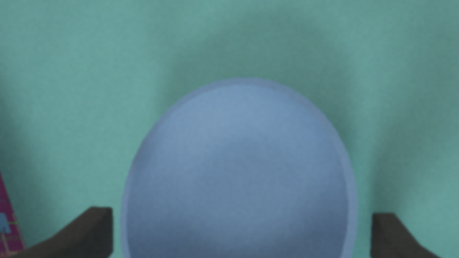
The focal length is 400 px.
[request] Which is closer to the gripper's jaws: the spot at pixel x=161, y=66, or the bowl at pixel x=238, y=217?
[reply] The bowl.
